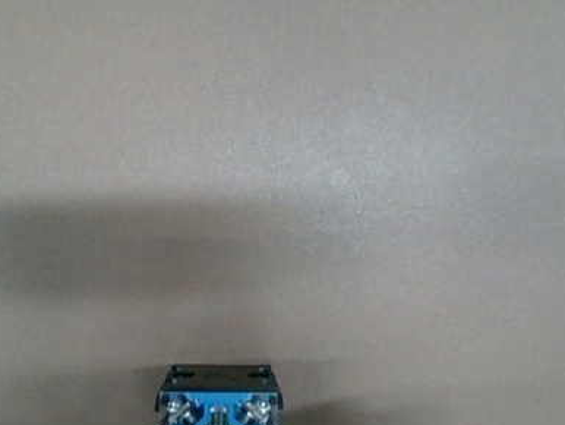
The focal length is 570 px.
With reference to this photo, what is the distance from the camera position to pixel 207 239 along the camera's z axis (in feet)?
0.569

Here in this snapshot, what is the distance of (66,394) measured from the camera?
169mm

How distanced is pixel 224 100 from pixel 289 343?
3.05 inches

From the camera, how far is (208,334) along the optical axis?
17.4cm

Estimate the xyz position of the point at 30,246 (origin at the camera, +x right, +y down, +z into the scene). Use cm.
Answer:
(-7.6, 1.0, 16.8)

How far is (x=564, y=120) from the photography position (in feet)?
0.608

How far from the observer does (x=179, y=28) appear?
0.172 m

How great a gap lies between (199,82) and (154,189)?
3.5 cm

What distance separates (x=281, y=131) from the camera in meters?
0.176

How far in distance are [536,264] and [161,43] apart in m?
0.137

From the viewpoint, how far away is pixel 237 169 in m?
0.174

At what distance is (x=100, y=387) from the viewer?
17.0 cm

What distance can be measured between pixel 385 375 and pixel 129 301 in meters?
0.084

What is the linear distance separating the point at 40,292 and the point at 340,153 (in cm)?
10.1

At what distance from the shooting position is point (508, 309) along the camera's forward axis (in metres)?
0.184

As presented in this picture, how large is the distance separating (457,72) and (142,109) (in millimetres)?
98

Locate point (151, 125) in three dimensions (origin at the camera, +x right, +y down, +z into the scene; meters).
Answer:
(-0.039, -0.026, 0.171)

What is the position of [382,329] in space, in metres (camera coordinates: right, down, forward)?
(0.032, 0.037, 0.179)
